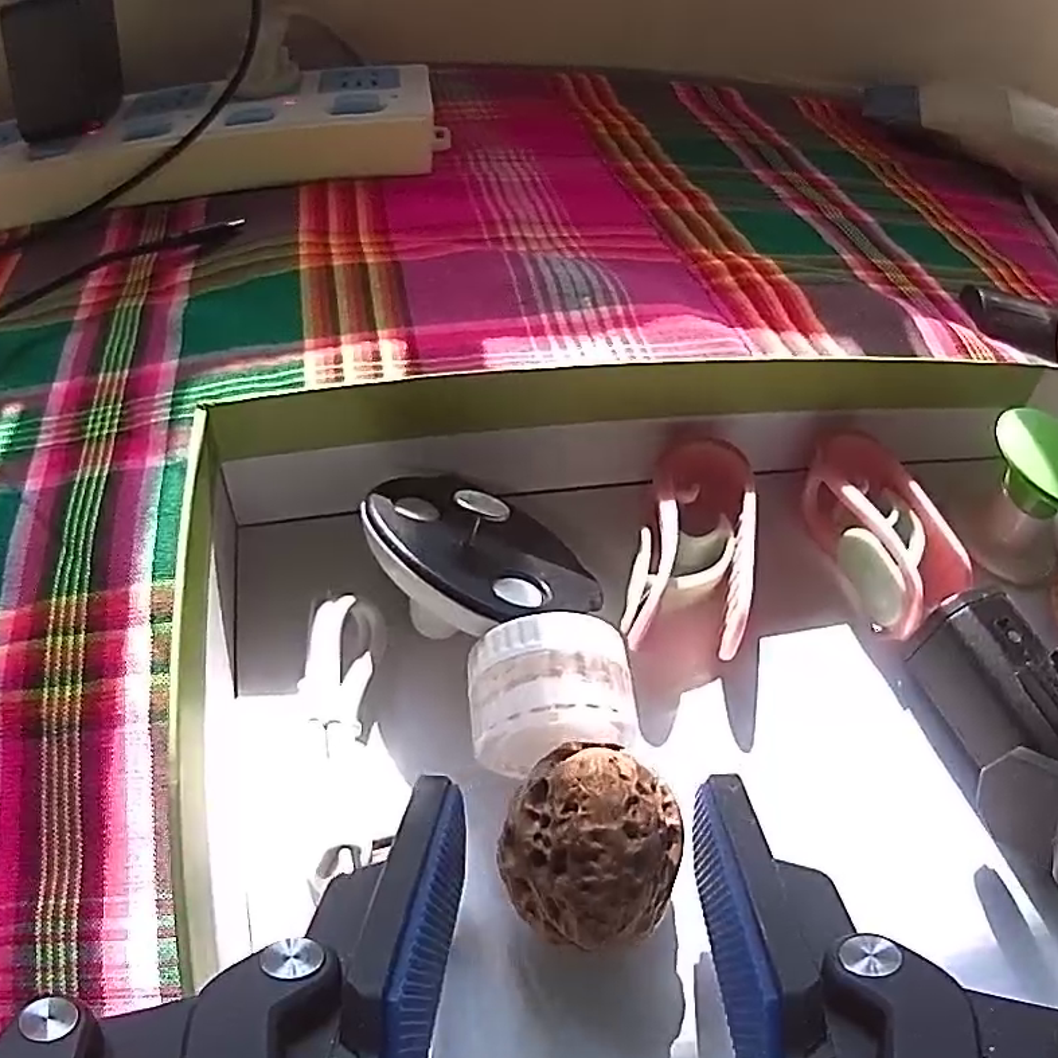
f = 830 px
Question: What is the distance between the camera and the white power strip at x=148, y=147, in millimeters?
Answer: 248mm

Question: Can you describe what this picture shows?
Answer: A gripper with two open jaws reaches toward a rough brown ball-like object in a shallow box of assorted small items, set on brightly patterned fabric near a power strip.

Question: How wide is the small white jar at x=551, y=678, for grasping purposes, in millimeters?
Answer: 27mm

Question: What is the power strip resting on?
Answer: A colorful plaid cloth

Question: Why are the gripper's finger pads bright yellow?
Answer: They aren't yellow; they're blue.

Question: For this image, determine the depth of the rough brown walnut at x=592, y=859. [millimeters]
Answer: 111mm

